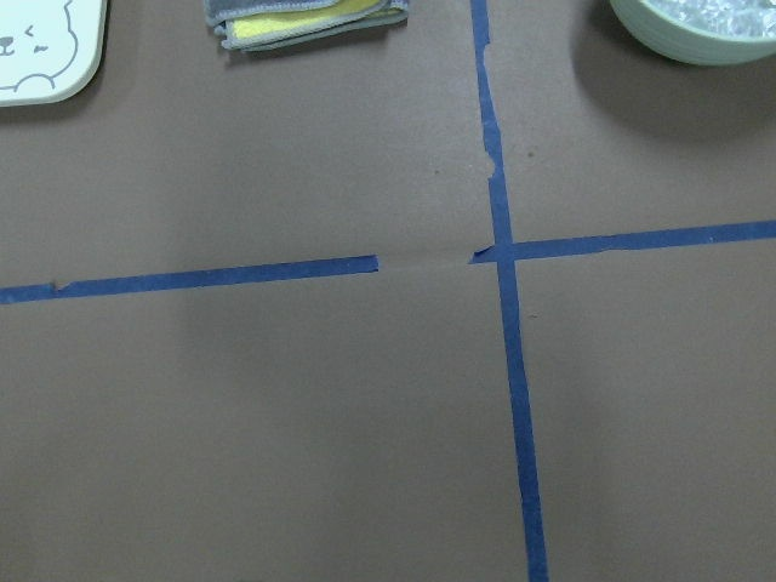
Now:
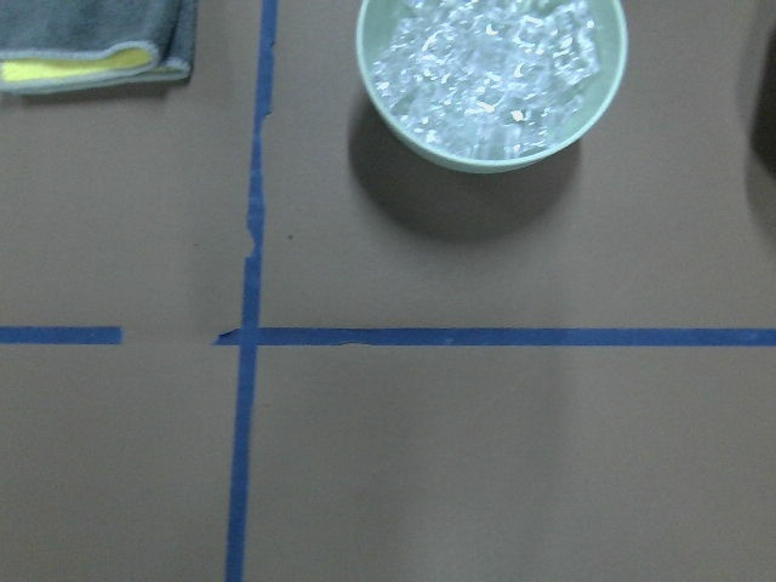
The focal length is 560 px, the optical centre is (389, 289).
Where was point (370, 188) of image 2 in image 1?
[602, 100]
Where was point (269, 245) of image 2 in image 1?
[510, 164]
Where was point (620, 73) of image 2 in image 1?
out of view
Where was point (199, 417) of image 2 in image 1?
[466, 336]
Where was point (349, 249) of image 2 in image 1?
[592, 159]
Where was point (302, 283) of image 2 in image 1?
[549, 196]
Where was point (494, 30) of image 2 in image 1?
out of view
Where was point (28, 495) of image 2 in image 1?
[304, 427]
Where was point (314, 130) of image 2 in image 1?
[537, 53]
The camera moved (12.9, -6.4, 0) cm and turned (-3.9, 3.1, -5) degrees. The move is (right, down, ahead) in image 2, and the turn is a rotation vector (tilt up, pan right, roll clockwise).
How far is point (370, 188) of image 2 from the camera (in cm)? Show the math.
Match in image 1: (602, 100)
Lens distortion: small
Without the rotation = (602, 100) rotated by (3.9, -3.1, 5) degrees = (590, 79)
Disparity in x = 590 - 370 = 220 px
Pixels from centre = 590 - 389 = 201 px
Depth = (focal length * move right - pixels from centre * move ahead) / disparity = (560 * 12.9 - 201 * 0) / 220 = (7224 - 0) / 220 = 7224 / 220 = 32.8 cm
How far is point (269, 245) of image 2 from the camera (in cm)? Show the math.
Match in image 1: (510, 164)
Lens distortion: small
Without the rotation = (510, 164) rotated by (3.9, -3.1, 5) degrees = (493, 135)
Disparity in x = 493 - 269 = 224 px
Pixels from centre = 493 - 389 = 104 px
Depth = (focal length * move right - pixels from centre * move ahead) / disparity = (560 * 12.9 - 104 * 0) / 224 = (7224 - 0) / 224 = 7224 / 224 = 32.2 cm
